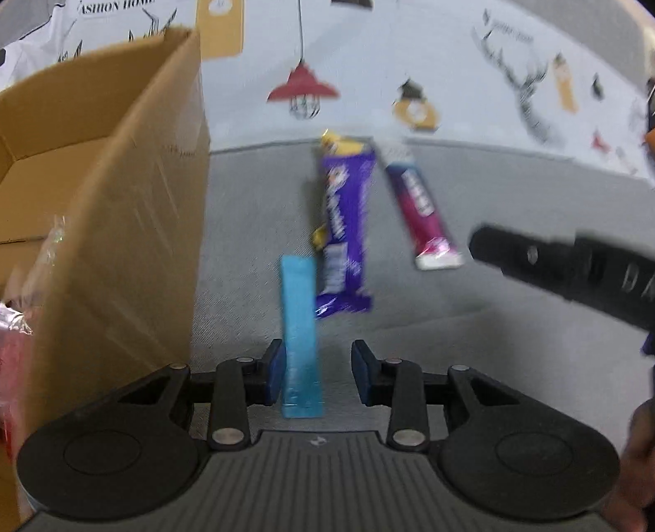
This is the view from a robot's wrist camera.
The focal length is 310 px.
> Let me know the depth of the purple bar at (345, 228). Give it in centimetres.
Approx. 21.3cm.
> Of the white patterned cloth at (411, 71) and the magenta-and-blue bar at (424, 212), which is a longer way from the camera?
The white patterned cloth.
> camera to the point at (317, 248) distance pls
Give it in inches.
Approx. 9.2in.
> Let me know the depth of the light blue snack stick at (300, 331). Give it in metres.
Approx. 0.193m.
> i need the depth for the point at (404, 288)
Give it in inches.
Approx. 8.7in.
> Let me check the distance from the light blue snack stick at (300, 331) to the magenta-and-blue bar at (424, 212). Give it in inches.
Approx. 5.9in.
